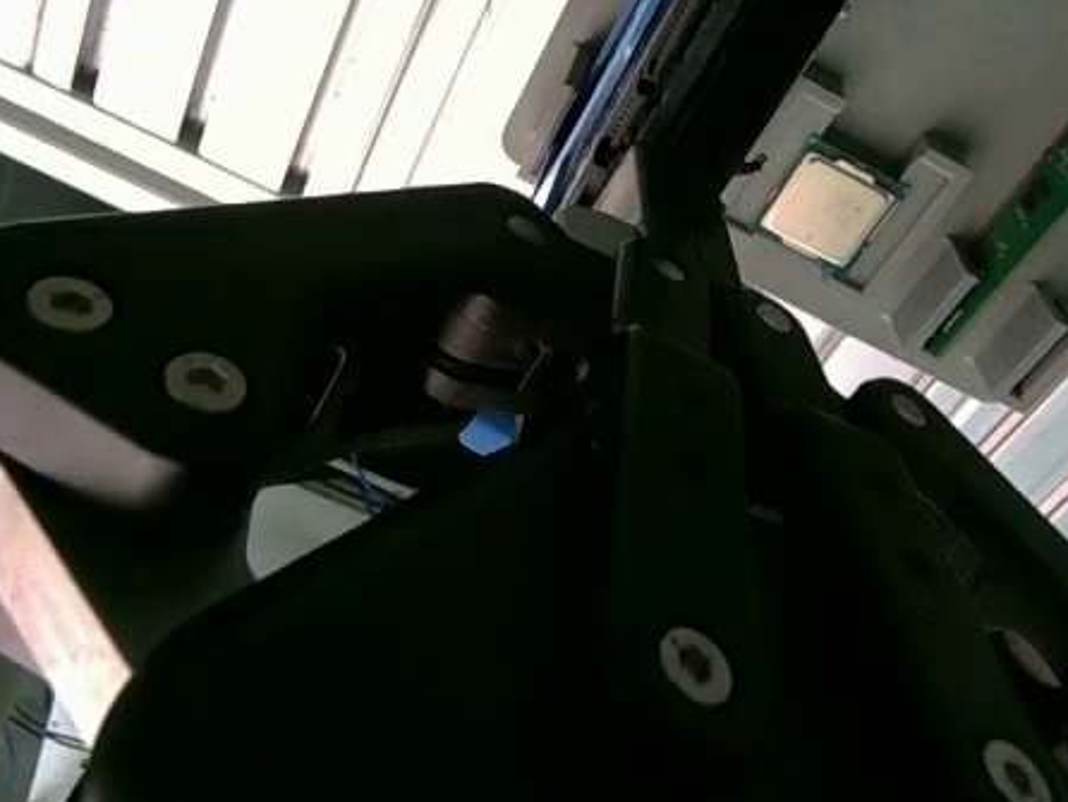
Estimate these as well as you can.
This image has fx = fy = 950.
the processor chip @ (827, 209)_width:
32 millimetres
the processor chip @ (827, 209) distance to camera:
300 millimetres
